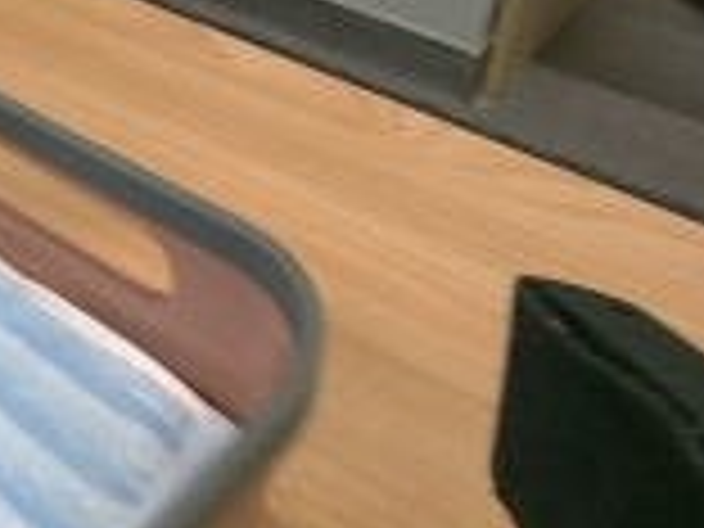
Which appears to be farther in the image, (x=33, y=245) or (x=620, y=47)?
(x=620, y=47)

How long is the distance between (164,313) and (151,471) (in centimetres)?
3.9

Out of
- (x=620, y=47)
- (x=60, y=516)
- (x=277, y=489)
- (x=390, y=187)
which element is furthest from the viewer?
(x=620, y=47)

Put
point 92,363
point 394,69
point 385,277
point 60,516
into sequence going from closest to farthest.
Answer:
point 60,516, point 92,363, point 385,277, point 394,69

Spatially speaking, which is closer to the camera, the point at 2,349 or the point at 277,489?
the point at 2,349

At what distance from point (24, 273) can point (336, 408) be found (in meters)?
0.101

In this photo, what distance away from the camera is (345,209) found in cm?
36.8

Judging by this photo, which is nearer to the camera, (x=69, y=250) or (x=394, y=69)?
(x=69, y=250)

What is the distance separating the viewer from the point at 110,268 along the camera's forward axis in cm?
25.4

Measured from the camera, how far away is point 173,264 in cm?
23.3

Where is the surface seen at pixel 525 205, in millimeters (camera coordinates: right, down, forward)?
(61, -21, 382)

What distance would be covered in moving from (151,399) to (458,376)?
10.9 cm

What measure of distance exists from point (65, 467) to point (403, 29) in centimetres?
132.0

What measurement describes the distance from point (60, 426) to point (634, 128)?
4.389 ft

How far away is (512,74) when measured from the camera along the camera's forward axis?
59.68 inches

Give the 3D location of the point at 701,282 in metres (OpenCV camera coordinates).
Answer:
(0.115, 0.006, 0.363)

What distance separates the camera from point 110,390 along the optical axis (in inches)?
9.63

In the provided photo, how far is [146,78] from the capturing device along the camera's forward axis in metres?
0.416

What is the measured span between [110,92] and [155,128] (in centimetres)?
3.3

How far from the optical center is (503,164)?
39.9 centimetres

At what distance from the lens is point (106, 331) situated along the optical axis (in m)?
0.255

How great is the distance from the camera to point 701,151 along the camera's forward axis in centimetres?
145.2

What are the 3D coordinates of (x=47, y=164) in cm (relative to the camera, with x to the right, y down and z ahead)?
(-7.7, -2.5, 24.1)
